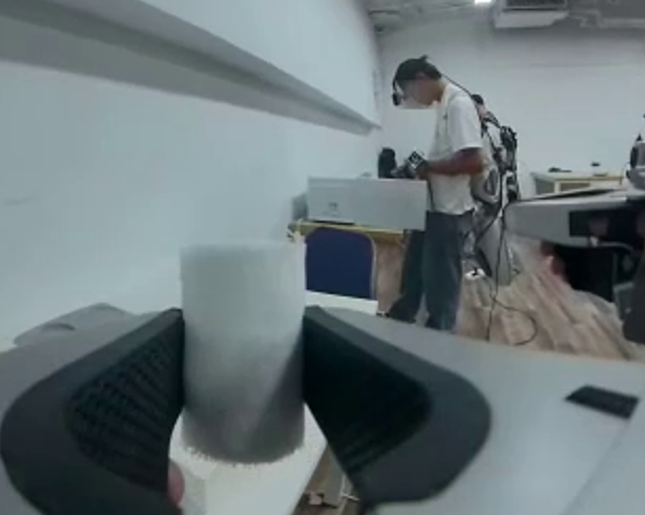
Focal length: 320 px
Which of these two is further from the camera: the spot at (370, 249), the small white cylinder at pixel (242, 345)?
spot at (370, 249)
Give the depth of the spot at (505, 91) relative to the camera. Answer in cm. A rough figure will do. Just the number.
391
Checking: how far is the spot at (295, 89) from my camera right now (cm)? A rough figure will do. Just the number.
151
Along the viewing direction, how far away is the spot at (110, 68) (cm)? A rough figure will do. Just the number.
55
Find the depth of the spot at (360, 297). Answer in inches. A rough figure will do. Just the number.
44
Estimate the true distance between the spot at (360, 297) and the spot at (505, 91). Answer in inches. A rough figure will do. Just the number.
172
